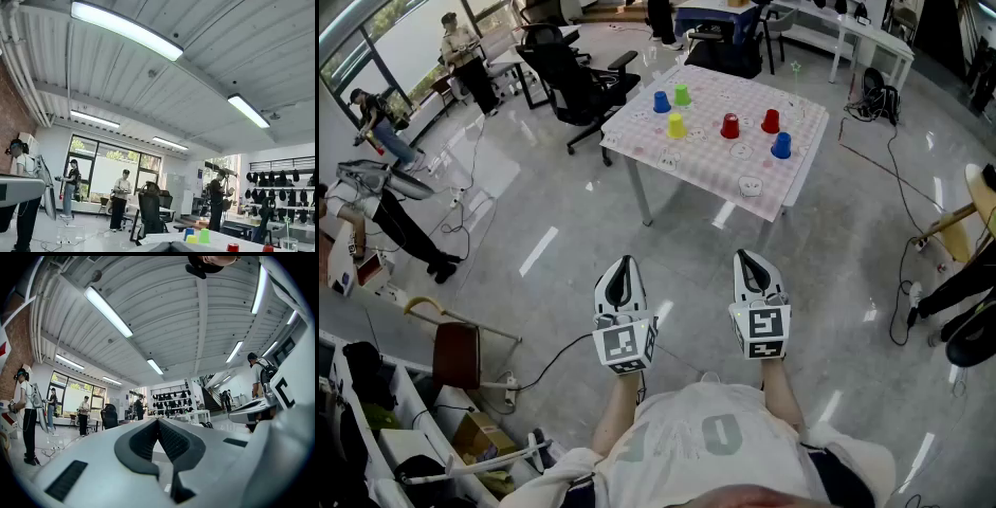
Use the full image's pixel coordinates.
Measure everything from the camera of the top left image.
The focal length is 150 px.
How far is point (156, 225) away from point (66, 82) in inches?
124.72

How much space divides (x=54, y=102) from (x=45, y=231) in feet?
10.186

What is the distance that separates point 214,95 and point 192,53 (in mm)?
952

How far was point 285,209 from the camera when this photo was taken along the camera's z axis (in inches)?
79.77

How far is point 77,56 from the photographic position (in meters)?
2.279

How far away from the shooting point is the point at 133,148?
5266 millimetres

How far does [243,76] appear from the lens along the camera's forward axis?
211.0cm

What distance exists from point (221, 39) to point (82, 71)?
2.259m

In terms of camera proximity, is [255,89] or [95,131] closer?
[255,89]

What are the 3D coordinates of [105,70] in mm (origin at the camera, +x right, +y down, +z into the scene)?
(-878, -988, 2541)

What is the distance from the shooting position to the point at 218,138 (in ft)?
13.713

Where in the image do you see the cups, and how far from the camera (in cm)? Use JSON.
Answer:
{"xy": [233, 248], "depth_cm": 40.7}

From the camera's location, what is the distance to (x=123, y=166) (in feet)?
16.405

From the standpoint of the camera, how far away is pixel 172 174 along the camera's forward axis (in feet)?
16.948

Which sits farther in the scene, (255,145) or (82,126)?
(82,126)

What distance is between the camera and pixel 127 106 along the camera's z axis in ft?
11.596

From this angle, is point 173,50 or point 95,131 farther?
point 95,131

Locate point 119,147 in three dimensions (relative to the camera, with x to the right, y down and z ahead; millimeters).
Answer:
(-1364, 716, 5134)
